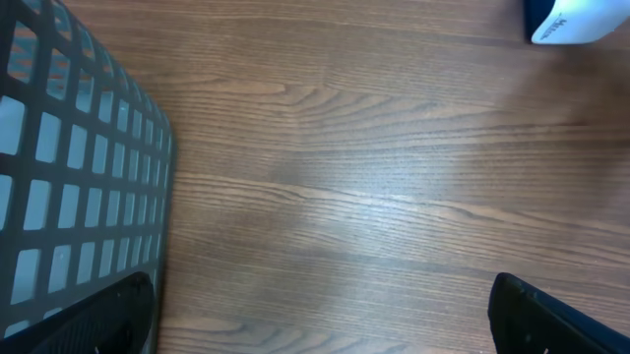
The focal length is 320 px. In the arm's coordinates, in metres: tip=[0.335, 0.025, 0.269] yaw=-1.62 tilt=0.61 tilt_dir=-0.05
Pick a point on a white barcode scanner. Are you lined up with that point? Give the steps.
White barcode scanner: pixel (563, 21)
Spot straight below the gripper: (315, 244)
Offset right in the picture ≈ 0.276 m
Offset up in the picture ≈ 0.248 m
Picture right, in the arm's axes = (cos(yaw), sin(yaw)) = (cos(-1.62), sin(-1.62)) = (-0.049, -0.999)
Picture up, in the arm's axes = (-sin(yaw), cos(yaw)) = (0.999, -0.049)
Move = offset right × picture right + offset up × picture up = 0.276 × (-0.049, -0.999) + 0.248 × (0.999, -0.049) = (0.234, -0.288) m
New position = tip + move = (0.335, 0.025) + (0.234, -0.288) = (0.569, -0.263) m
Length of the move = √(0.234² + (-0.288)²) = 0.371 m
Lined up (within 0.02 m)? 0.371 ≥ 0.02, so no
